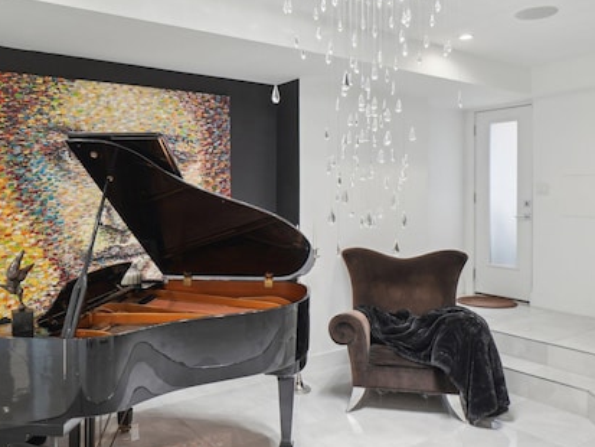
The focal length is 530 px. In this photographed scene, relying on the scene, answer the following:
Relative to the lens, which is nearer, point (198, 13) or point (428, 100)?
point (198, 13)

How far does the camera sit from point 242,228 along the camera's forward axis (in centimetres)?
293

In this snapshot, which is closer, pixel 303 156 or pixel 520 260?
pixel 303 156

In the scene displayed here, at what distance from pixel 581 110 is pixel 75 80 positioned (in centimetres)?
467

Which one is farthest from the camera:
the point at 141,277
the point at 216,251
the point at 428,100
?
the point at 428,100

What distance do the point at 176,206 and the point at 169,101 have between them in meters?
1.45

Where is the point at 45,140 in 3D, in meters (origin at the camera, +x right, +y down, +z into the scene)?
(-1.66, -0.55, 3.41)

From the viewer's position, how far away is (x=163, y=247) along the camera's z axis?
3136mm

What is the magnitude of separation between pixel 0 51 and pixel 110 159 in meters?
1.65

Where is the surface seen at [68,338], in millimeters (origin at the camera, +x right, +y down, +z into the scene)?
(-845, 420, 1947)

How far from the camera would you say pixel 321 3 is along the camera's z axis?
345 cm

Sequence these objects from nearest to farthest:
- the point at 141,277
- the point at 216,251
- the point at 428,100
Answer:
the point at 216,251 → the point at 141,277 → the point at 428,100

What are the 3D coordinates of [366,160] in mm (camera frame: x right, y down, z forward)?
(637, -585, 4918)

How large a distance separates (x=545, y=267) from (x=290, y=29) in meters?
3.85

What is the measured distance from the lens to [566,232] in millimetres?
5496

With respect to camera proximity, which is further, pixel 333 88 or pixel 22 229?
pixel 333 88

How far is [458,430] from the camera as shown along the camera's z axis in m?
3.52

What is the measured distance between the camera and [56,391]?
193 centimetres

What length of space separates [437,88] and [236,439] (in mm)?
3502

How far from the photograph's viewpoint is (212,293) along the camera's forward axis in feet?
10.6

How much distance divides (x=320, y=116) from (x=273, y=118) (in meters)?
0.43

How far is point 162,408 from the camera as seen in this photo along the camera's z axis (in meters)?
3.82

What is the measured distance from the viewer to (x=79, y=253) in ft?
11.8
